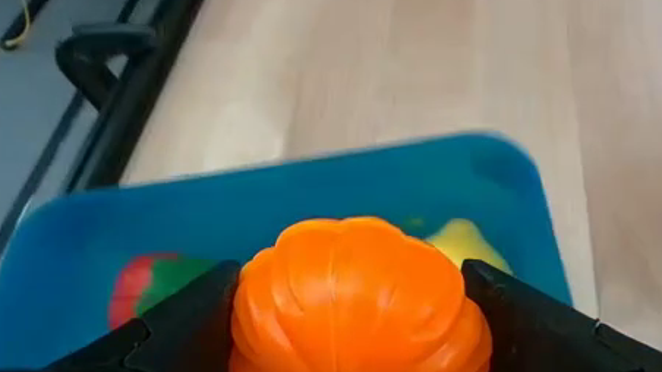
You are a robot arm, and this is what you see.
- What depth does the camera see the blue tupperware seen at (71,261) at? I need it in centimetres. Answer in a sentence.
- The distance between the lens and the blue tupperware seen at (71,261) is 18.8 cm.
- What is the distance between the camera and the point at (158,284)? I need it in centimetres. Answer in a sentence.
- Judging by eye, the point at (158,284) is 17.6 cm from the camera.
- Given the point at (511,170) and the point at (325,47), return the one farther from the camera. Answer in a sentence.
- Between the point at (511,170) and the point at (325,47), the object deeper in the scene is the point at (325,47).
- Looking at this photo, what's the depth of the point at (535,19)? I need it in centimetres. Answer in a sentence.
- The distance between the lens and the point at (535,19) is 25.8 cm.
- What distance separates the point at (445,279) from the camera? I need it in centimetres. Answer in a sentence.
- Relative to the camera, the point at (445,279) sits at a depth of 8.1 cm.
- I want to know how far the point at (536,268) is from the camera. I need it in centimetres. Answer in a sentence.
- Looking through the camera, the point at (536,268) is about 13.8 cm away.
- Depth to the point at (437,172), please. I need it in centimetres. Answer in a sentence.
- Measured from the camera, the point at (437,172) is 15.7 cm away.
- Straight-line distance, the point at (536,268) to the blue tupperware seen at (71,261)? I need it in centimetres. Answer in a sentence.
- The distance separating the point at (536,268) and the blue tupperware seen at (71,261) is roughly 17.3 cm.
